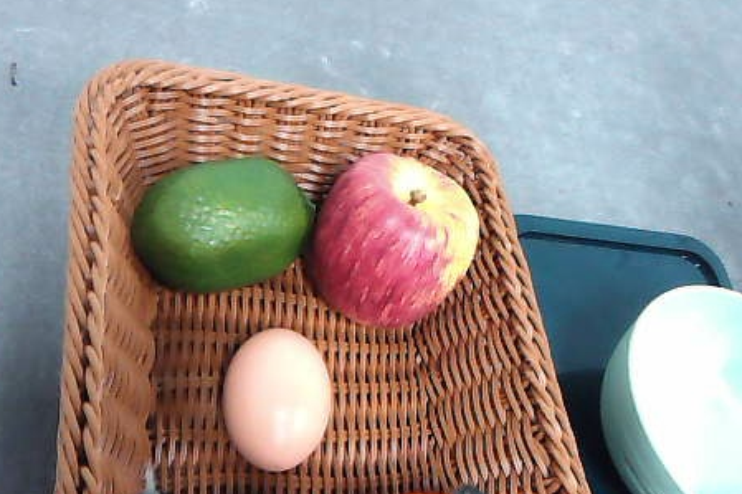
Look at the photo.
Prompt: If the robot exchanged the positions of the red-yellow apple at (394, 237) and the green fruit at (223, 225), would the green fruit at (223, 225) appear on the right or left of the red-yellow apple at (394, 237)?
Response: Right

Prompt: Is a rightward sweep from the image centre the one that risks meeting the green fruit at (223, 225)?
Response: No

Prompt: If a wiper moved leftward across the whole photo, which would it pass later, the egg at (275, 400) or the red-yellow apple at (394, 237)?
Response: The egg

